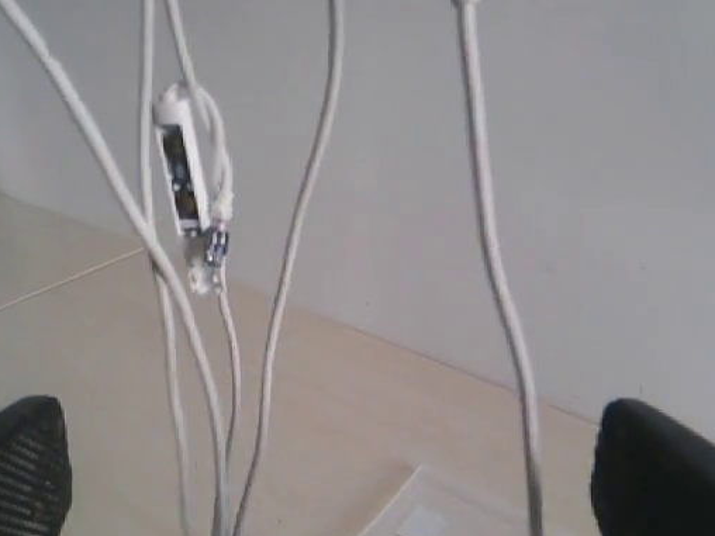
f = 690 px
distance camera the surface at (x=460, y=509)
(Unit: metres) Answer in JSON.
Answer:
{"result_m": 0.488}
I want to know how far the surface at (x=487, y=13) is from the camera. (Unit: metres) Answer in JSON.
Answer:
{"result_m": 0.495}
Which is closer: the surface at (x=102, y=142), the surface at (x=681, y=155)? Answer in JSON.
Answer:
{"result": "surface at (x=681, y=155)"}
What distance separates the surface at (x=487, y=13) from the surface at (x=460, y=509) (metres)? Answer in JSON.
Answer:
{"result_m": 0.348}
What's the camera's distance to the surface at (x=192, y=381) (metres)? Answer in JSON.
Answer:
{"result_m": 0.637}
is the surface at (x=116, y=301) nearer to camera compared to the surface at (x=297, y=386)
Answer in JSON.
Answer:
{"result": false}
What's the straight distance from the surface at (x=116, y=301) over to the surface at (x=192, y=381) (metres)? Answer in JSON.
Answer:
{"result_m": 0.197}
